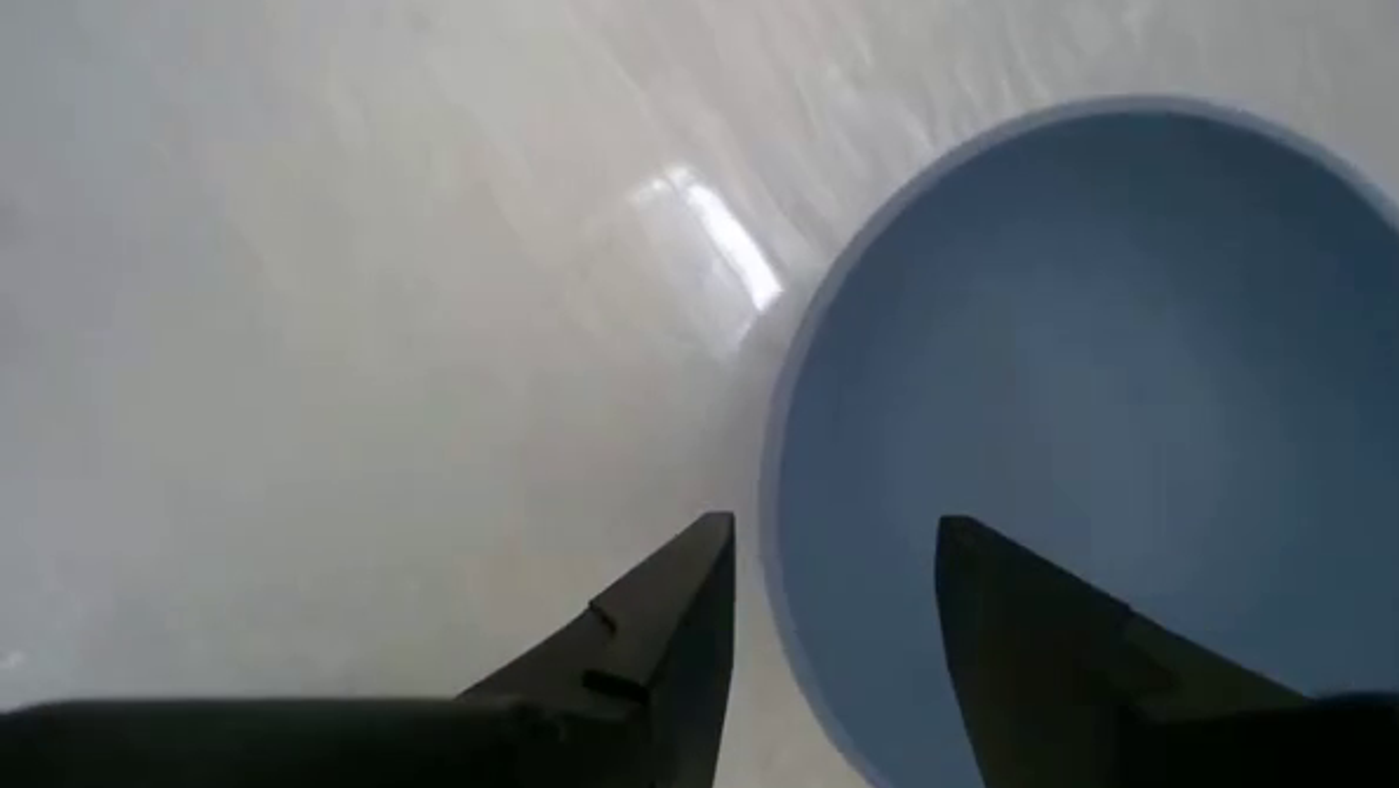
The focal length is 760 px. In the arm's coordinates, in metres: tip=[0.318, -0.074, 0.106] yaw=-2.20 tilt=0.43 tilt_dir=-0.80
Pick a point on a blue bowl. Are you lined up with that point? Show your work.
Blue bowl: at (1132, 363)
Where the gripper would land: (781, 510)
Error right in the picture ≈ 0.104 m
Error up in the picture ≈ 0.040 m
Picture right, in the arm's axes = (cos(yaw), sin(yaw)) = (cos(-2.20), sin(-2.20)) = (-0.589, -0.808)
Picture up, in the arm's axes = (-sin(yaw), cos(yaw)) = (0.808, -0.589)
Move = error right × picture right + error up × picture up = 0.104 × (-0.589, -0.808) + 0.040 × (0.808, -0.589) = (-0.029, -0.108) m
Target = tip + move = (0.318, -0.074) + (-0.029, -0.108) = (0.289, -0.182) m
Length of the move = √((-0.029)² + (-0.108)²) = 0.112 m
Lined up (within 0.02 m)? 0.112 ≥ 0.02, so no
